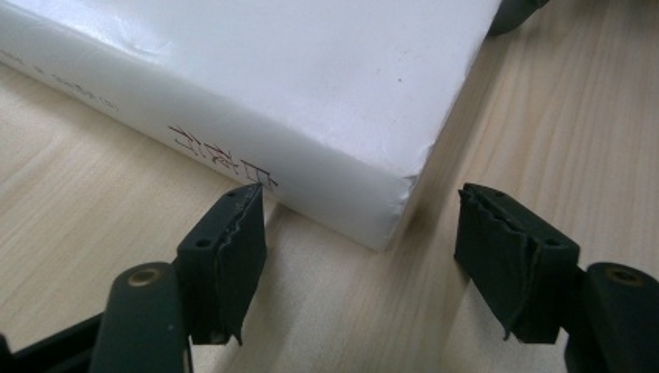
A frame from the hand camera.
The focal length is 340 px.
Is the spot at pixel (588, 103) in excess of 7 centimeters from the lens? yes
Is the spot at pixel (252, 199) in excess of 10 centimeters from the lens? no
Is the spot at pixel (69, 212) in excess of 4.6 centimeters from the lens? yes
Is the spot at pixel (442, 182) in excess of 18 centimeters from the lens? no
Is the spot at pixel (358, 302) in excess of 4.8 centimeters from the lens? yes
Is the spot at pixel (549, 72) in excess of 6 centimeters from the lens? yes
